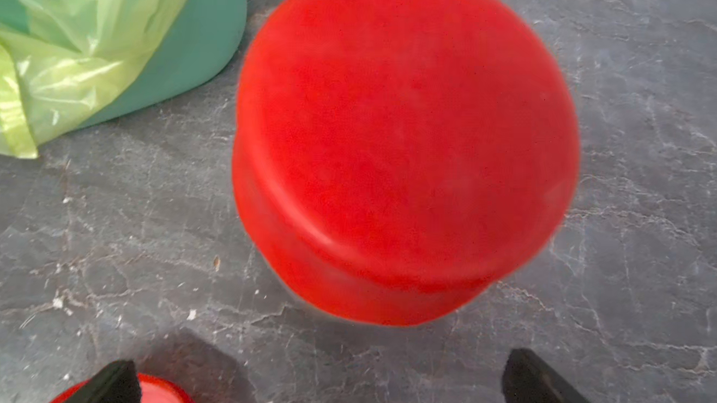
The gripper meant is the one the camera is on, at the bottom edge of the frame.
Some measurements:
Quick one: lateral offset from the jaws to the red lid at (407, 141)?
Right: 0.6 inches
For this image, determine the depth of the red lid at (407, 141).
2.6 inches
